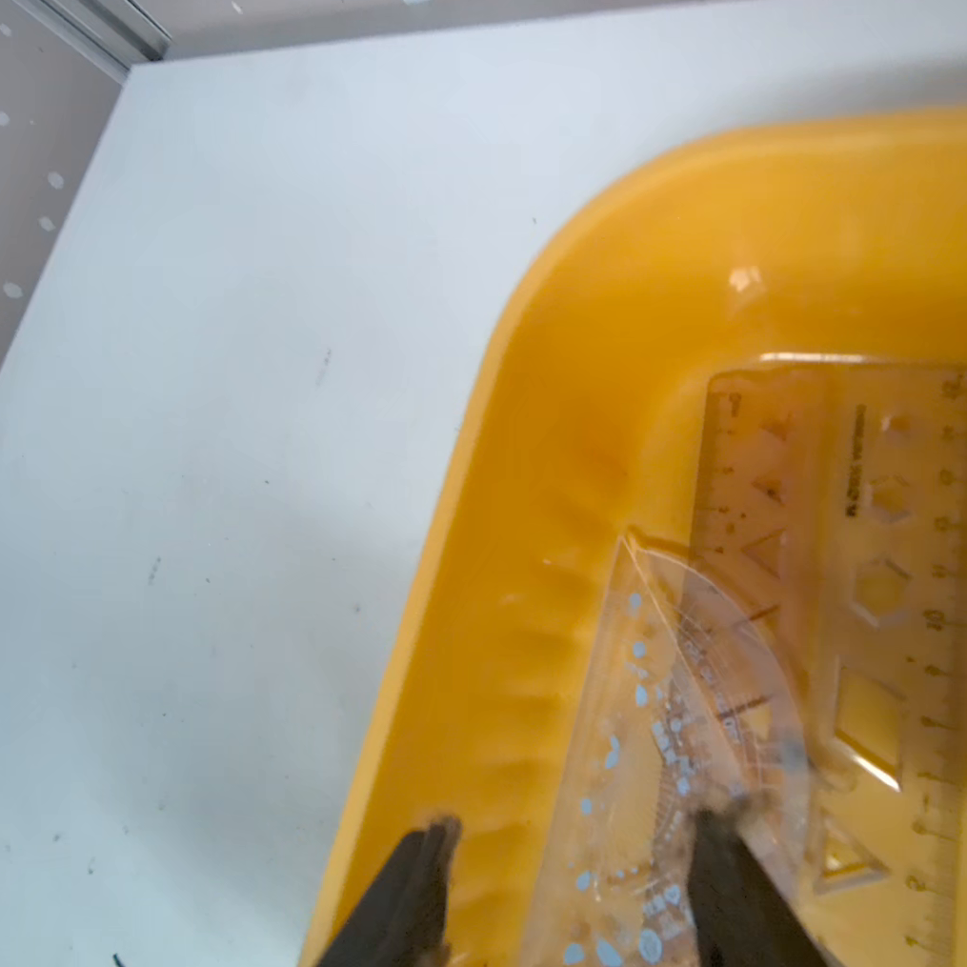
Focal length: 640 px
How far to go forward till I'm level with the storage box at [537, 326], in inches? 2.9in
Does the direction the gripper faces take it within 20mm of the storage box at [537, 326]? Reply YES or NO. NO
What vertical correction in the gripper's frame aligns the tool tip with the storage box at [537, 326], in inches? up 2.3in
